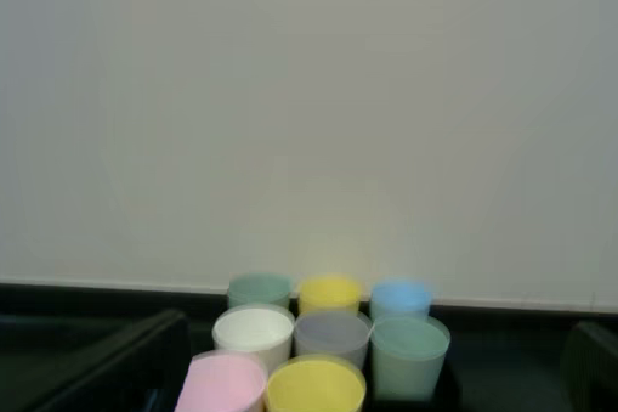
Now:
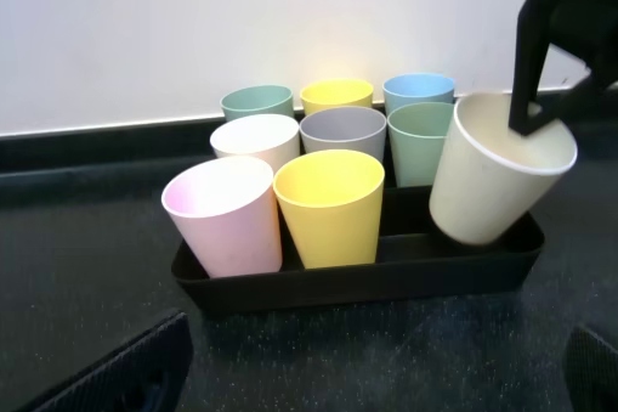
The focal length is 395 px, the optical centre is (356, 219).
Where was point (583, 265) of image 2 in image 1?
out of view
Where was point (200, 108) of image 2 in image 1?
[206, 284]
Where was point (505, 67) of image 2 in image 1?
[475, 286]
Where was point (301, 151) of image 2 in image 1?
[292, 347]
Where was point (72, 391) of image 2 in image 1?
on the gripper
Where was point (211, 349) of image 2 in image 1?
out of view
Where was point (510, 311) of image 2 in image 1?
out of view
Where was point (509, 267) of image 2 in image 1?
out of view
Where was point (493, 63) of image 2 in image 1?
[465, 282]
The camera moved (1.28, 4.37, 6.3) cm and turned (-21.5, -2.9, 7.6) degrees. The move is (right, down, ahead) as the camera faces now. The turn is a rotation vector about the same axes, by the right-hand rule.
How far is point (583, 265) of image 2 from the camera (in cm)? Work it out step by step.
Match in image 1: out of view, so can't triangulate
Estimated depth ~ 30.6 cm
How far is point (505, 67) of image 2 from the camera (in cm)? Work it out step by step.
Match in image 1: (475, 286)
Lens distortion: small
Without the rotation = (475, 286) rotated by (21.5, 2.9, -7.6) degrees = (497, 118)
Parallax in y = 118 - 67 = 51 px
Pixels from centre = 118 - 219 = -101 px
Depth = (focal length * move down - pixels from centre * move ahead) / parallax = (395 * 4.37 - (-101) * 6.3) / 51 = (1726.15 - (-636.3)) / 51 = 2362.45 / 51 = 46.3 cm
